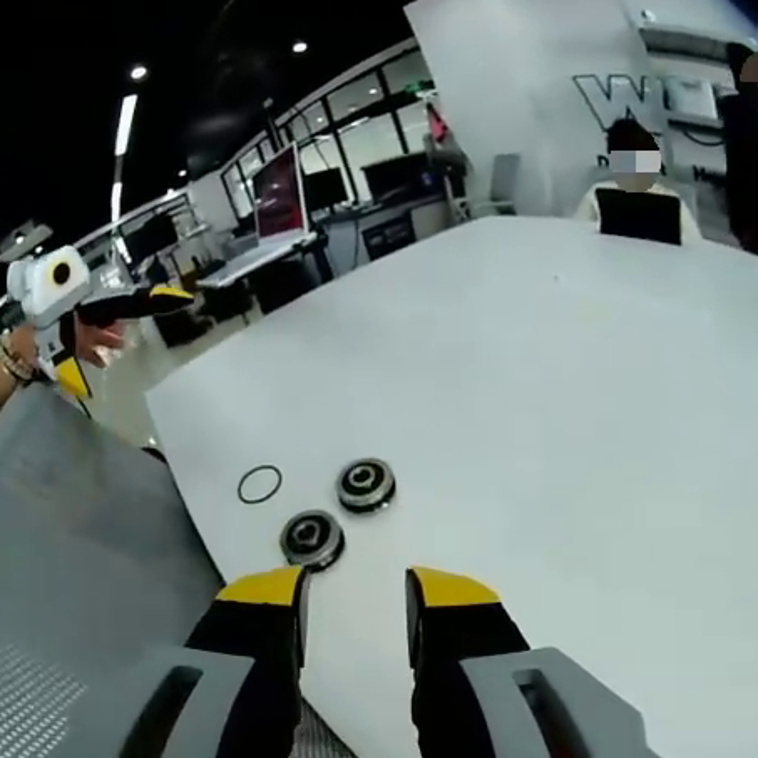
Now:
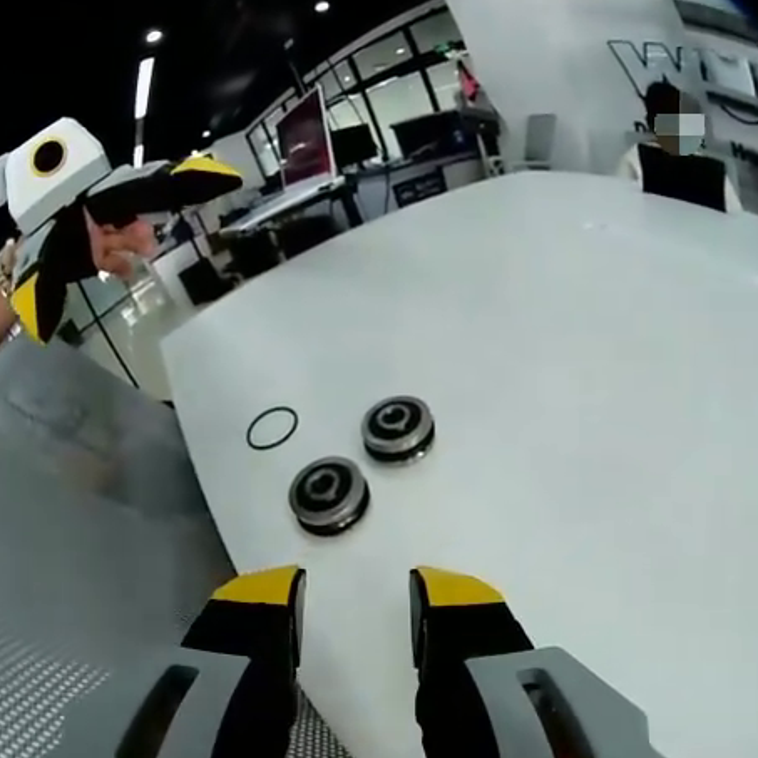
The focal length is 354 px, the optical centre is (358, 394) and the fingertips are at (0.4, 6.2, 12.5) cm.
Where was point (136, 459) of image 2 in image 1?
[134, 510]
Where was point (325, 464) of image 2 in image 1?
[307, 516]
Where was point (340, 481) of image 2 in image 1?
[321, 530]
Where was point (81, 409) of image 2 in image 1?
[82, 463]
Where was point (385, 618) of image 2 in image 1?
[374, 638]
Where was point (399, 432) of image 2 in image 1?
[366, 489]
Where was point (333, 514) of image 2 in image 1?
[316, 556]
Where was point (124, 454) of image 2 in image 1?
[124, 505]
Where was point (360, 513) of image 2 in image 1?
[337, 555]
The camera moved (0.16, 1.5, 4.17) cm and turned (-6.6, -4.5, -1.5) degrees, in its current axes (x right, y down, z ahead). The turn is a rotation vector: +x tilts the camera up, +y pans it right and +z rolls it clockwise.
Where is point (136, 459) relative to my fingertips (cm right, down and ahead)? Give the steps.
Match in image 1: (134, 510)
Lens distortion: too large to triangulate
Depth: about 24.9 cm
Right of the camera: about -18.4 cm
Down from the camera: about 5.4 cm
From the fingertips = (right, down, depth) - fingertips = (-18.4, 5.4, 24.9) - (0.4, 6.2, 12.5) = (-18.8, -0.8, 12.4) cm
Between the fingers? no
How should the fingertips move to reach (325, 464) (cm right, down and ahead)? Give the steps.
Match in image 1: (307, 516)
Lens distortion: too large to triangulate
Depth: about 19.0 cm
Right of the camera = (x - centre x) * depth / focal length = (325 - 358) * 19.0 / 354 = -1.8 cm
Down from the camera = (y - centre y) * depth / focal length = (464 - 394) * 19.0 / 354 = 3.8 cm
From the fingertips = (right, down, depth) - fingertips = (-1.8, 3.8, 19.0) - (0.4, 6.2, 12.5) = (-2.2, -2.4, 6.5) cm
Between the fingers? no
